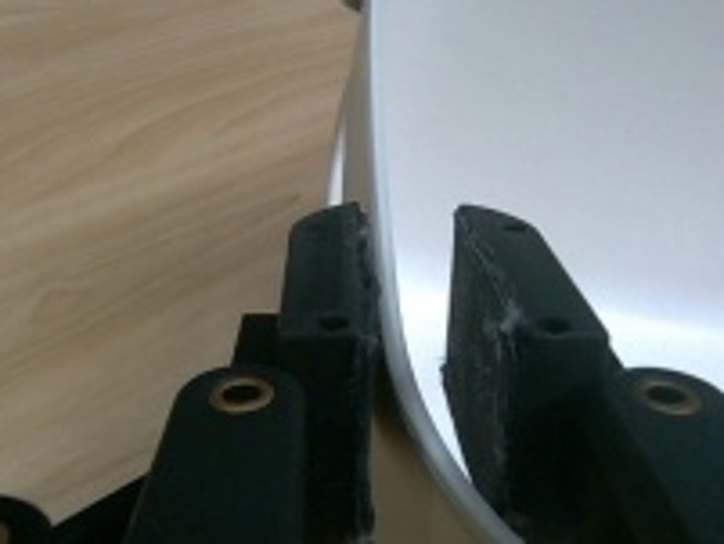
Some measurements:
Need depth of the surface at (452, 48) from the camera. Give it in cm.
Approximately 20.4 cm.
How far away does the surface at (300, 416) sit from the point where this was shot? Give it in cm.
Approximately 6.8 cm.
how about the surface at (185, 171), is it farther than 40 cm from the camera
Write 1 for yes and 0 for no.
0
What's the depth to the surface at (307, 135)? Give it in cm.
Approximately 33.8 cm.
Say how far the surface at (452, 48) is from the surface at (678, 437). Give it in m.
Approximately 0.156 m.
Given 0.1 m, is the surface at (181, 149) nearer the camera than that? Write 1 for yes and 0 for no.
0
